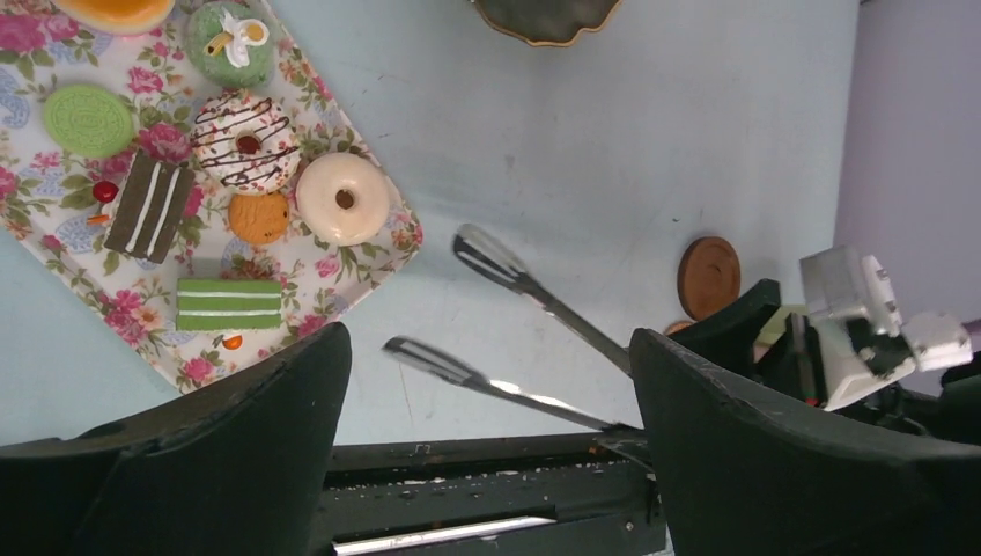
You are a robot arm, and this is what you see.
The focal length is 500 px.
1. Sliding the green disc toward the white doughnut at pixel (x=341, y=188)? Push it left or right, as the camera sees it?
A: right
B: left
A
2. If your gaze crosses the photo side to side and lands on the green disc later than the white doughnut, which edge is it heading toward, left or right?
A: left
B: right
A
